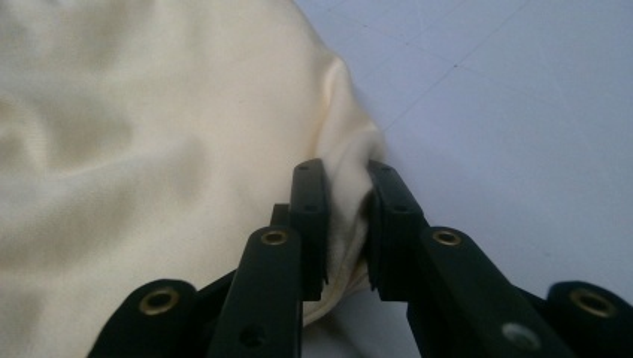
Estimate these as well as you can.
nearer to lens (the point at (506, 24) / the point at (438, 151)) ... The point at (438, 151)
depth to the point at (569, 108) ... 15 cm
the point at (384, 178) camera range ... 9 cm
